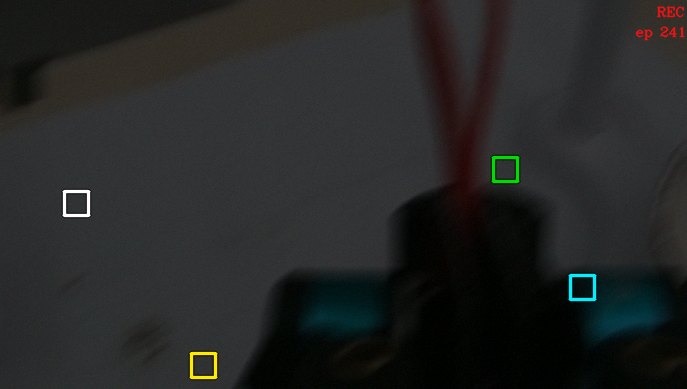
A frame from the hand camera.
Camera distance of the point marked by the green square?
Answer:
about 35.7 cm
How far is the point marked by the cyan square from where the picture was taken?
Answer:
about 8.3 cm
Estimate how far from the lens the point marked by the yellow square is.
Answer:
about 29.7 cm
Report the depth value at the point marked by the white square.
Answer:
about 37.2 cm
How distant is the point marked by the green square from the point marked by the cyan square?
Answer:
about 28.1 cm
